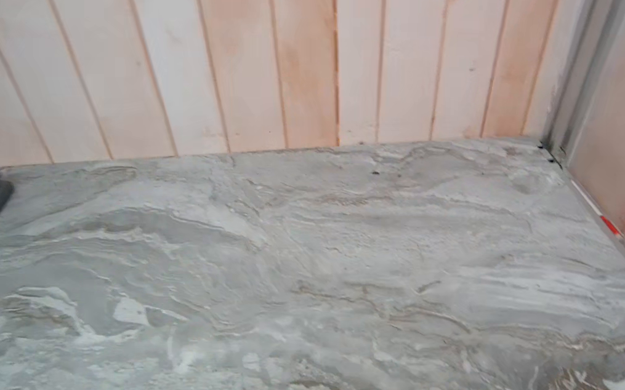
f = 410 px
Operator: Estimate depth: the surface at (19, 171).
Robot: 50.6 centimeters
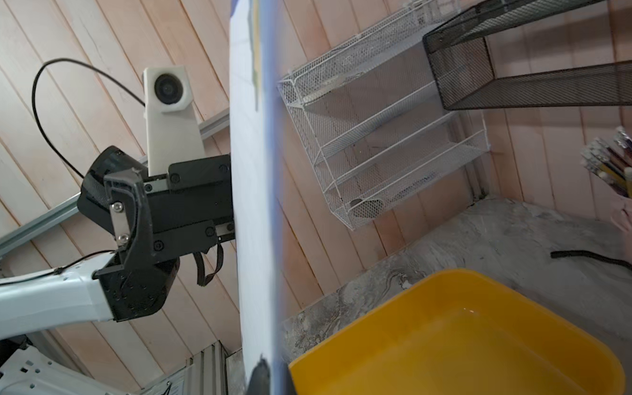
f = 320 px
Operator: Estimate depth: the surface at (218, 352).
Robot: 70.2 centimeters
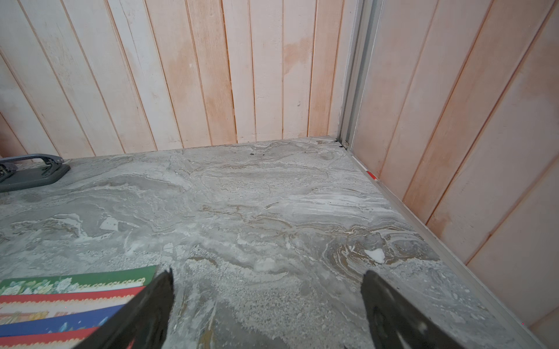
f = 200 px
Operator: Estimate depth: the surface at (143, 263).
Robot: 22.9 centimeters
